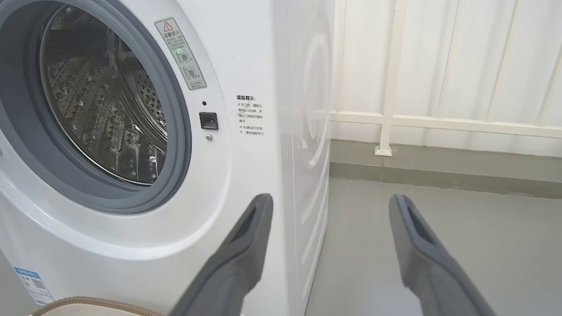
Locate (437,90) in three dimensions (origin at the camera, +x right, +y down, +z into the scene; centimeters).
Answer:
(59.7, -26.2, 107.2)

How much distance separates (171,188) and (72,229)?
0.780 feet

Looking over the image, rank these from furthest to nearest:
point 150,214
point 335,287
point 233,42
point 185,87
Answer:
1. point 335,287
2. point 150,214
3. point 185,87
4. point 233,42

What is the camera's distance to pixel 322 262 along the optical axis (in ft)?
2.496

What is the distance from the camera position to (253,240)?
8.4 centimetres

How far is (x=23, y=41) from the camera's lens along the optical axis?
452 mm

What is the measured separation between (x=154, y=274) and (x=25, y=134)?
0.295 m

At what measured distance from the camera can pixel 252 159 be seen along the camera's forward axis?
0.362m

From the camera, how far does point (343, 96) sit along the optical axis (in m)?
1.162

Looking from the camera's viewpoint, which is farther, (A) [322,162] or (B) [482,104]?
(B) [482,104]

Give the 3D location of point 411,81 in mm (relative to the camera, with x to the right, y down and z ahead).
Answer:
(498, -297, 1087)

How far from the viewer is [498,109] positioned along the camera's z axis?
103.5 cm

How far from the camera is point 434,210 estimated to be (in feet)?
3.125

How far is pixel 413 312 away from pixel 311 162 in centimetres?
40.8

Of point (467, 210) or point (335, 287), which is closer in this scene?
point (335, 287)

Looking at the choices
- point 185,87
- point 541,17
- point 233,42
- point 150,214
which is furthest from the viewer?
point 541,17

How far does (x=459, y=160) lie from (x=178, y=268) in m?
1.111

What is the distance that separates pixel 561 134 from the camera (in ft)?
3.143

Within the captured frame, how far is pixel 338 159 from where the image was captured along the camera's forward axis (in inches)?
45.57

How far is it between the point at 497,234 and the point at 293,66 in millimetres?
850

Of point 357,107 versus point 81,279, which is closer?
point 81,279

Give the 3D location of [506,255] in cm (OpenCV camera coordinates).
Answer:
(61.8, 27.0, 74.0)

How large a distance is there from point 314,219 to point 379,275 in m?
0.244
